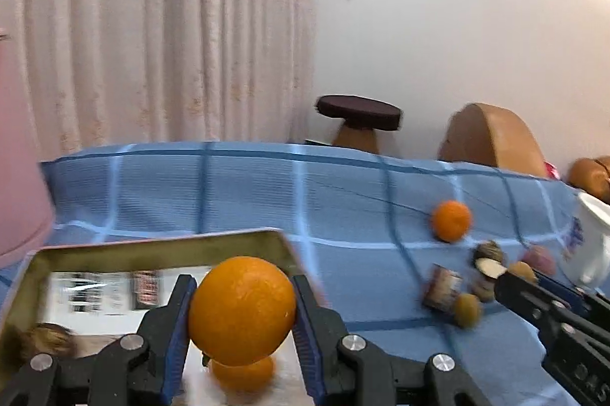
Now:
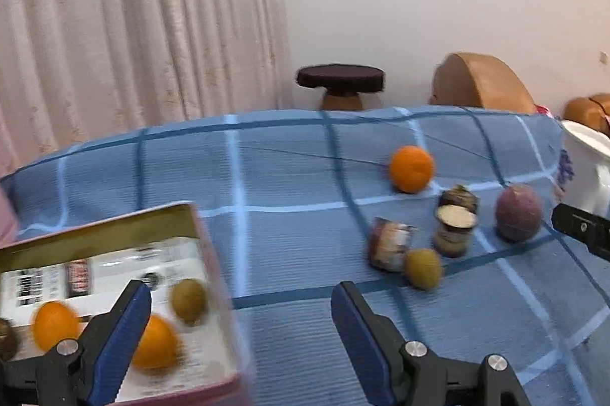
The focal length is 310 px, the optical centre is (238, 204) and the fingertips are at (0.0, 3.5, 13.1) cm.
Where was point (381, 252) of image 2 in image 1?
[437, 294]
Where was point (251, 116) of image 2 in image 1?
[316, 150]
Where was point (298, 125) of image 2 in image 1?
[358, 166]
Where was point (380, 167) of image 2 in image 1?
[426, 216]
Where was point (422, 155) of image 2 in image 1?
[463, 210]
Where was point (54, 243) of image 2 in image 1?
[120, 250]
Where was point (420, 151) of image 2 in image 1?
[461, 206]
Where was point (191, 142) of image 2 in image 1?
[257, 165]
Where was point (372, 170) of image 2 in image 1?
[419, 217]
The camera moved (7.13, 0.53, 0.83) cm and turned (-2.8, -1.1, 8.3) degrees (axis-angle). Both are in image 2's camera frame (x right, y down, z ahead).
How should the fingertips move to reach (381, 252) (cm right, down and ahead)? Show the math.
In image 1: (437, 294)
Lens distortion: too large to triangulate
Depth by eye: about 19.3 cm
Right of the camera: about 9.7 cm
Down from the camera: about 3.3 cm
Offset = (right, down, depth) - fingertips = (9.7, 3.3, 19.3) - (0.0, 3.5, 13.1) = (9.7, -0.2, 6.2) cm
Would the fingertips close on that exact spot? no
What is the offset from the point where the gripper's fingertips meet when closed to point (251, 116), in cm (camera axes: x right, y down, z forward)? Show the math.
In image 1: (316, 150)
Lens distortion: small
Corrected for the turn = (316, 150) rotated by (2.8, 1.1, -8.3) degrees = (313, 123)
Parallax in x = 313 - 251 = 62 px
Pixels from centre = 313 - 238 = 75 px
Depth = (focal length * move right - pixels from centre * move ahead) / parallax = (310 * 7.13 - 75 * 0.83) / 62 = (2210.3 - 62.25) / 62 = 2148.05 / 62 = 34.6 cm
Right of the camera: about 1.4 cm
Down from the camera: about -10.2 cm
Offset = (right, down, depth) - fingertips = (1.4, -10.2, 34.6) - (0.0, 3.5, 13.1) = (1.4, -13.7, 21.5) cm
Would the fingertips close on that exact spot? no
